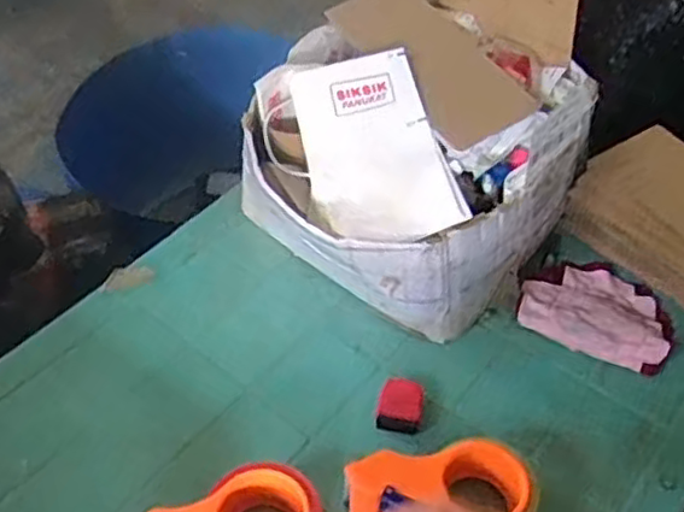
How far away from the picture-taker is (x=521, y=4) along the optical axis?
3.067 feet

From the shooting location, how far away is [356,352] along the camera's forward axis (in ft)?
2.758

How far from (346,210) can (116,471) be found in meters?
0.335

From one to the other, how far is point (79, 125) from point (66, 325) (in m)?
1.054

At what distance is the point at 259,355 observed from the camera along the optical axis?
2.759 ft

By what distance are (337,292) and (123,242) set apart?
1.588 ft

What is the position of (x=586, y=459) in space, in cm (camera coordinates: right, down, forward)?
(23.9, 19.8, 75.6)

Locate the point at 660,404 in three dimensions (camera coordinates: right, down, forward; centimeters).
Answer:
(32.6, 15.2, 79.0)

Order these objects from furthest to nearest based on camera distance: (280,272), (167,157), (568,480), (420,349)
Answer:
1. (167,157)
2. (280,272)
3. (420,349)
4. (568,480)

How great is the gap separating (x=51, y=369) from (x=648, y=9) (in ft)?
2.930

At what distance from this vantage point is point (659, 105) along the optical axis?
1.115 metres

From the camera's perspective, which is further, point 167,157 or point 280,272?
point 167,157

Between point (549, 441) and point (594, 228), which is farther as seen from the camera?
point (594, 228)

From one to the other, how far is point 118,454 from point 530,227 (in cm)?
47.8

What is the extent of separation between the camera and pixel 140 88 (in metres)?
1.731

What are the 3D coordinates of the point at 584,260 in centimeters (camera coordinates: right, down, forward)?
(28.8, 0.6, 91.7)

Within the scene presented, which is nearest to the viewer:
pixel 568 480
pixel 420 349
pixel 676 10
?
pixel 568 480

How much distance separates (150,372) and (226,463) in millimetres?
134

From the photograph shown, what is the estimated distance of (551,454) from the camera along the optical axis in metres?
0.761

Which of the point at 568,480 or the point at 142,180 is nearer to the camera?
the point at 568,480

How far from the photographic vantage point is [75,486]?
73.6 centimetres

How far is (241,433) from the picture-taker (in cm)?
77.6

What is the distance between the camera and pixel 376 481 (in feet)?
2.191
